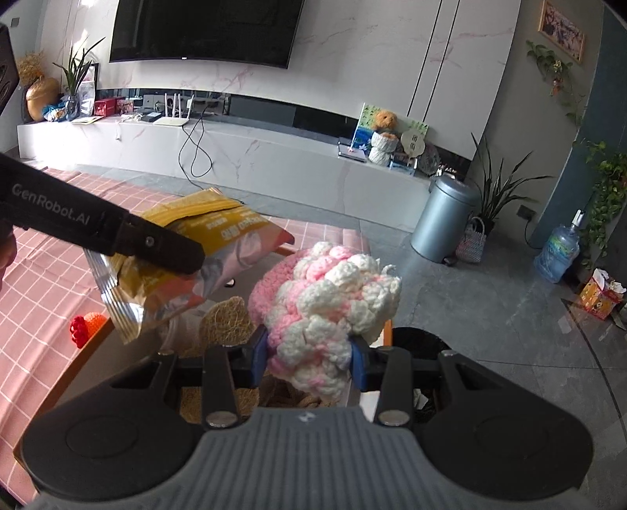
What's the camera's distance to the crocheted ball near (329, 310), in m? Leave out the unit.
0.14
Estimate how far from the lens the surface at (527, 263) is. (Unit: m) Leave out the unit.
1.70
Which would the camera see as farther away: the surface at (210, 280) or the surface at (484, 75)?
surface at (484, 75)
